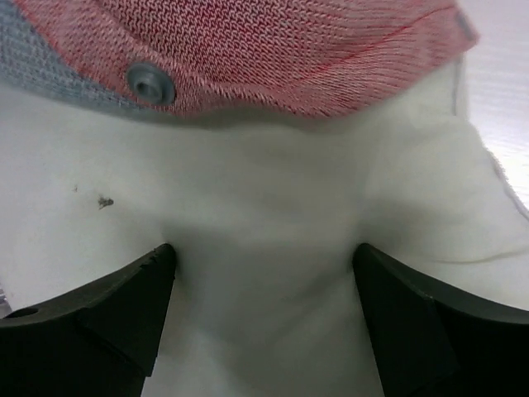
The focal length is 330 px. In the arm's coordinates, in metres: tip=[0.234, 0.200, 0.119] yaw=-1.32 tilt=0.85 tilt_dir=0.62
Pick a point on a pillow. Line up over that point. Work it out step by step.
Pillow: at (264, 315)
Spot straight below the gripper: (264, 251)
Error right in the image ~ 0.005 m
Error up in the image ~ -0.026 m
Image right, in the arm's axes = (cos(yaw), sin(yaw)) = (cos(-1.32), sin(-1.32)) = (0.248, -0.969)
Image up, in the arm's axes = (-sin(yaw), cos(yaw)) = (0.969, 0.248)
Move = error right * image right + error up * image up = 0.005 * (0.248, -0.969) + (-0.026) * (0.969, 0.248) = (-0.024, -0.011) m
Target = tip + move = (0.234, 0.200) + (-0.024, -0.011) = (0.210, 0.189) m
Distance to move = sqrt((-0.024)**2 + (-0.011)**2) = 0.026 m
Lined up before the move (within 0.02 m)? 0.026 >= 0.02, so no
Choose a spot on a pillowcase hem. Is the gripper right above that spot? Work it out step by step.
Pillowcase hem: at (264, 182)
Spot straight below the gripper: (264, 251)
Error right in the image ~ 0.004 m
Error up in the image ~ 0.032 m
Image right, in the arm's axes = (cos(yaw), sin(yaw)) = (cos(-1.32), sin(-1.32)) = (0.248, -0.969)
Image up, in the arm's axes = (-sin(yaw), cos(yaw)) = (0.969, 0.248)
Move = error right * image right + error up * image up = 0.004 * (0.248, -0.969) + 0.032 * (0.969, 0.248) = (0.032, 0.004) m
Target = tip + move = (0.234, 0.200) + (0.032, 0.004) = (0.266, 0.204) m
Distance to move = sqrt(0.032**2 + 0.004**2) = 0.032 m
Lined up (within 0.02 m)? 0.032 >= 0.02, so no
